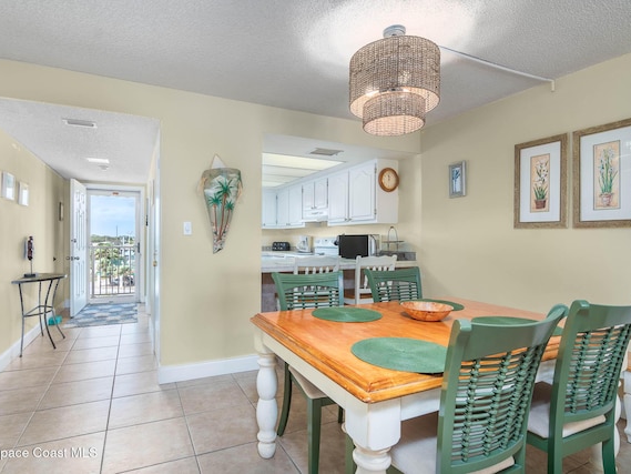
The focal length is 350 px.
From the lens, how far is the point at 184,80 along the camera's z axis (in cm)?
260

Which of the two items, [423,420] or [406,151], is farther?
[406,151]

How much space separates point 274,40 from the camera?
82.0 inches

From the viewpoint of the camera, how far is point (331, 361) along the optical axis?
1.16m

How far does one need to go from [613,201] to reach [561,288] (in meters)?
0.68

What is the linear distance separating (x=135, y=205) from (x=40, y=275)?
2.70 metres

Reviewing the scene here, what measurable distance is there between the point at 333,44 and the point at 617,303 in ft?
7.99

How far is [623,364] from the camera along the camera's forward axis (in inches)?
60.6

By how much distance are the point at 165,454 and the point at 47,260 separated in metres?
3.96

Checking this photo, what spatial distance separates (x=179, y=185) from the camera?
9.17ft

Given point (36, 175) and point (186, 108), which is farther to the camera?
point (36, 175)

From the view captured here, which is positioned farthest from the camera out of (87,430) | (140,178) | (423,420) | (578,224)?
(140,178)

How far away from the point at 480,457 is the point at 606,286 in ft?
6.63

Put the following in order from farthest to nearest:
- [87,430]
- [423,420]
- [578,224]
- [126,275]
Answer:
[126,275] > [578,224] > [87,430] > [423,420]

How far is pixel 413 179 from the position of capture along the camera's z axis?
404 centimetres

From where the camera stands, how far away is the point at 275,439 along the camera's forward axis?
1.88 meters

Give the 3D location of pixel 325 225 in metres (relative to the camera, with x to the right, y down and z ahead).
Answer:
(0.15, -0.18, 5.61)

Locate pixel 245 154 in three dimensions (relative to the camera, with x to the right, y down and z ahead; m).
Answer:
(-0.61, -0.71, 3.04)

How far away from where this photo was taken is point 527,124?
2879 mm

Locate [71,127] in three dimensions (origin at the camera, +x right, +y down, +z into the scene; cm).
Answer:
(-206, -92, 291)

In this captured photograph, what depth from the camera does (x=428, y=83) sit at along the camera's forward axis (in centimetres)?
174

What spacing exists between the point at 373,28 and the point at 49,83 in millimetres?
2152
